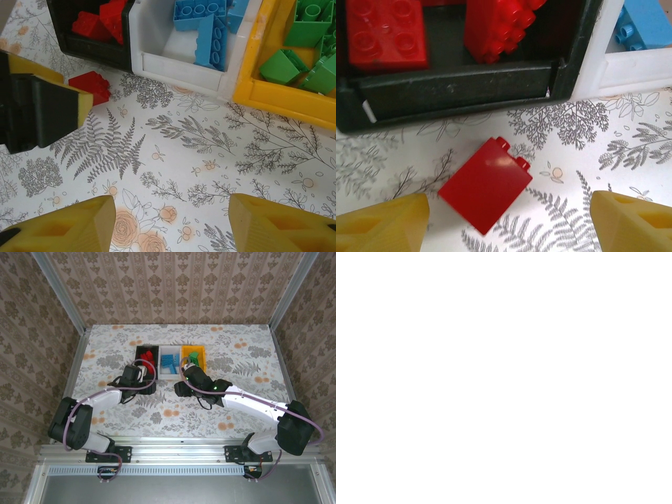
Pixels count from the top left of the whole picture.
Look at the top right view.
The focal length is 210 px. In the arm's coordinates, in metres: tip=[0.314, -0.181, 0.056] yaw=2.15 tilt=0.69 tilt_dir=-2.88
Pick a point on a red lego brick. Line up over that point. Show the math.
Red lego brick: pixel (485, 185)
Where the gripper would land: (504, 198)
Error right in the picture ~ -0.009 m
Error up in the picture ~ 0.007 m
Picture right, in the arm's axes = (cos(yaw), sin(yaw)) = (cos(2.15), sin(2.15)) = (-0.547, 0.837)
Picture up, in the arm's axes = (-sin(yaw), cos(yaw)) = (-0.837, -0.547)
Move = error right * picture right + error up * picture up = -0.009 * (-0.547, 0.837) + 0.007 * (-0.837, -0.547) = (-0.001, -0.011) m
New position = tip + move = (0.314, -0.181) + (-0.001, -0.011) = (0.313, -0.192) m
Length of the move = sqrt((-0.001)**2 + (-0.011)**2) = 0.011 m
Already lined up (within 0.02 m)? 0.011 < 0.02, so yes
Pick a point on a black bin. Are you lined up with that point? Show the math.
Black bin: pixel (462, 94)
Where the gripper would land: (504, 198)
Error right in the picture ~ -0.022 m
Error up in the picture ~ 0.050 m
Picture right, in the arm's axes = (cos(yaw), sin(yaw)) = (cos(2.15), sin(2.15)) = (-0.547, 0.837)
Picture up, in the arm's axes = (-sin(yaw), cos(yaw)) = (-0.837, -0.547)
Move = error right * picture right + error up * picture up = -0.022 * (-0.547, 0.837) + 0.050 * (-0.837, -0.547) = (-0.030, -0.046) m
New position = tip + move = (0.314, -0.181) + (-0.030, -0.046) = (0.284, -0.227) m
Length of the move = sqrt((-0.030)**2 + (-0.046)**2) = 0.055 m
Lined up (within 0.02 m)? 0.055 >= 0.02, so no
